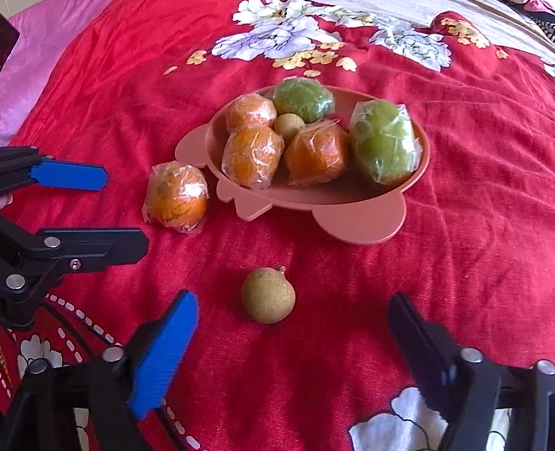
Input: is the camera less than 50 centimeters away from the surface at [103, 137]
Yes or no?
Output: yes
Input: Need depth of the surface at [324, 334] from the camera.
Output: Maybe 12.4 centimeters.
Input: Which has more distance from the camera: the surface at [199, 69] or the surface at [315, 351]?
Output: the surface at [199, 69]
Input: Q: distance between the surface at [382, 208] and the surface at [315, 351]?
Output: My estimate is 7.5 centimeters.
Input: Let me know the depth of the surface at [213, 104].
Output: I'd estimate 23.7 centimeters.
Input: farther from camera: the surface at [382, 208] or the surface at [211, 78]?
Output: the surface at [211, 78]
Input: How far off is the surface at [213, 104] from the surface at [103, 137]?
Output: roughly 11.5 centimeters
